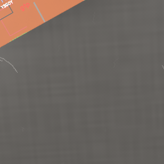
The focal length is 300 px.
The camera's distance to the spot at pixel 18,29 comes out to 22.1 cm.
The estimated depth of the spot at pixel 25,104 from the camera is 24.6 cm.
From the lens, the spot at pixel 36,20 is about 21.9 cm away.
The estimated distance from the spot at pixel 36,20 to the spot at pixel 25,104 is 7.0 cm.
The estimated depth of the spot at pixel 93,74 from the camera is 24.0 cm.
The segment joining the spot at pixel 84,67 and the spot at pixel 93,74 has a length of 0.9 cm.
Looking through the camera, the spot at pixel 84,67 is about 23.8 cm away.
